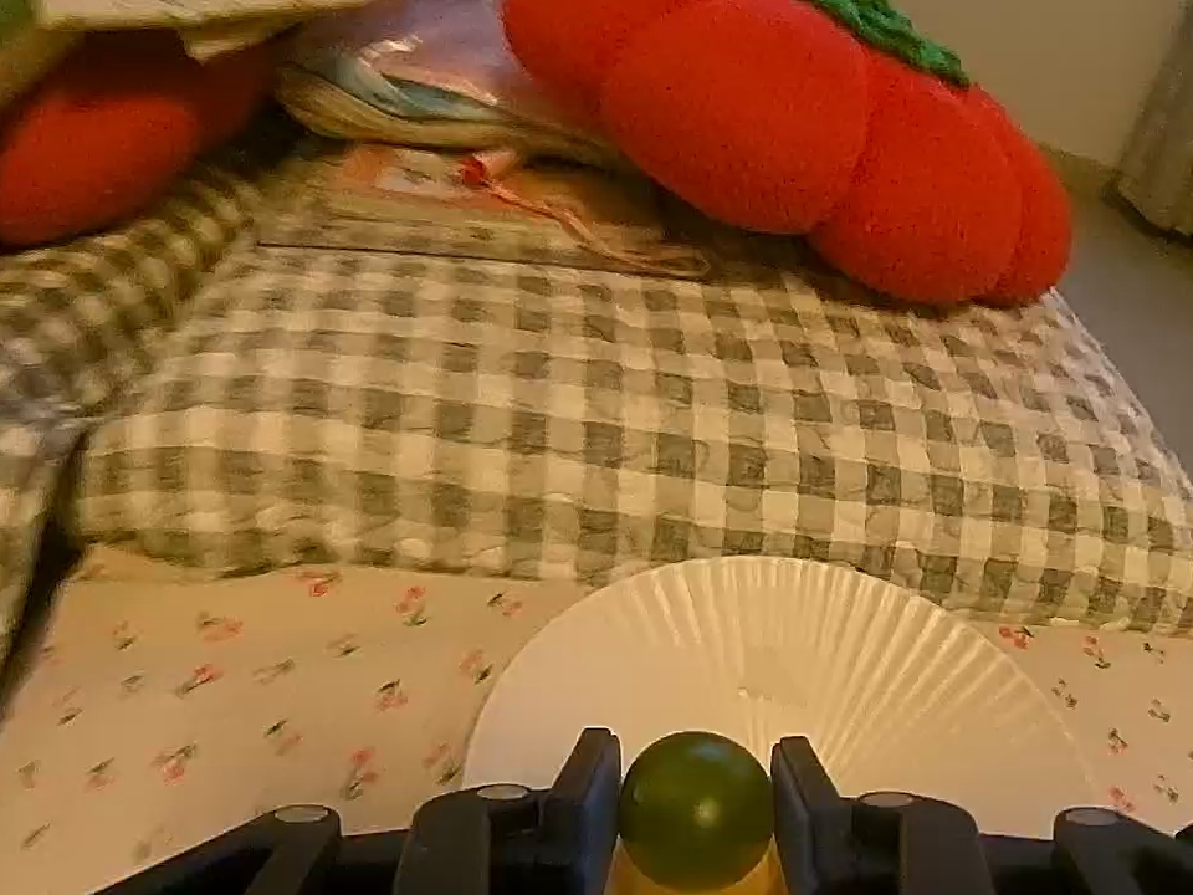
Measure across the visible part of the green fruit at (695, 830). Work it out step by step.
Real size ≈ 2.6 cm
Edges: (695, 731), (695, 890)
Size in the image = 890 − 731 = 159 px
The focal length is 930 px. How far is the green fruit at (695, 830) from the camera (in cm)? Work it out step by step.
Depth = focal length × real size ÷ size in the image = 930 × 2.6 ÷ 159 = 15.2 cm
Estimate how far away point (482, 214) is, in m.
0.453
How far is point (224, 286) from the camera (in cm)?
40.3
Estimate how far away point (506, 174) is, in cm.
50.0
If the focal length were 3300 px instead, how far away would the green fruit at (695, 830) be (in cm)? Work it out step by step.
Depth = focal length × real size ÷ size in the image = 3300 × 2.6 ÷ 159 = 54.0 cm
